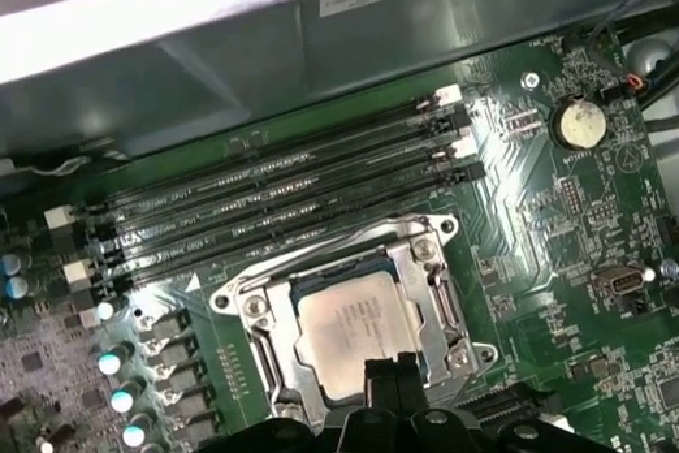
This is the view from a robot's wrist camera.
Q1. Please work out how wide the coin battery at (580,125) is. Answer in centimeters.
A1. ~2.3 cm

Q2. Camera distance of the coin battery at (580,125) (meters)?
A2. ~0.211 m

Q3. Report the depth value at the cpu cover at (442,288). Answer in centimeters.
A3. ~20.4 cm

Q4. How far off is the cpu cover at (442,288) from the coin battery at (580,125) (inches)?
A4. ~3.4 in

